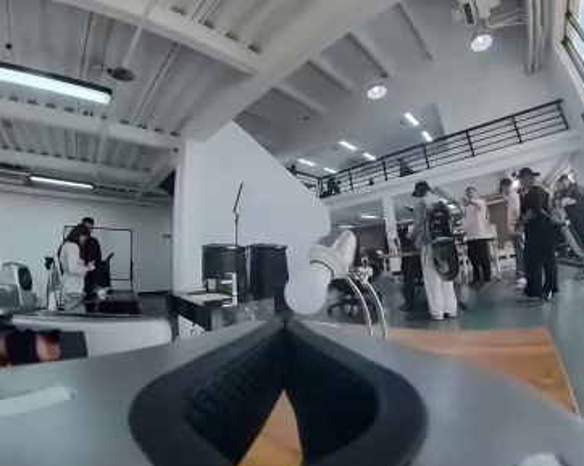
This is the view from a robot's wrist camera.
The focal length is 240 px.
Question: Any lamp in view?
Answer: yes

